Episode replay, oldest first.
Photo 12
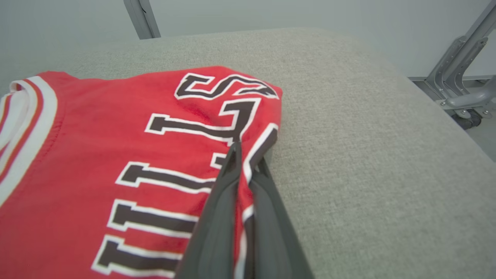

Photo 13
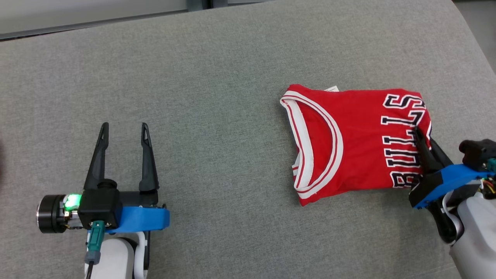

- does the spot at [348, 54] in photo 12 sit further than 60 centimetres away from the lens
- nope
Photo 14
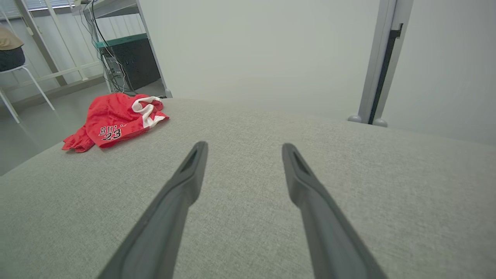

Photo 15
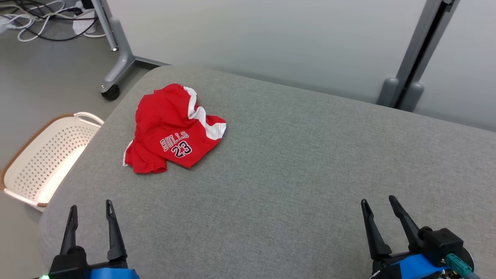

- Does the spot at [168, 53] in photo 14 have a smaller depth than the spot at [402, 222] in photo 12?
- nope
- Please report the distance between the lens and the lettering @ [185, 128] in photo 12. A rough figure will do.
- ~13 centimetres
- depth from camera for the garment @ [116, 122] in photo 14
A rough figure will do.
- ~42 centimetres
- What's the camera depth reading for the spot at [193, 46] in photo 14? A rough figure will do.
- ~82 centimetres
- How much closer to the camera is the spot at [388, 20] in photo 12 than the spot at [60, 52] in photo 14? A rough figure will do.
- 159 centimetres
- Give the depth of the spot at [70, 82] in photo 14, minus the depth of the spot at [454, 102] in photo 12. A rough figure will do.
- 175 centimetres
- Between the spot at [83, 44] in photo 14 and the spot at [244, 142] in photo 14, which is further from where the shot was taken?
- the spot at [83, 44] in photo 14
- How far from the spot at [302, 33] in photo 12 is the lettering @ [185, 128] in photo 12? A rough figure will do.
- ~26 centimetres
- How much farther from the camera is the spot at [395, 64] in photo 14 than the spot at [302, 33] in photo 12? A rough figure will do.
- 19 centimetres
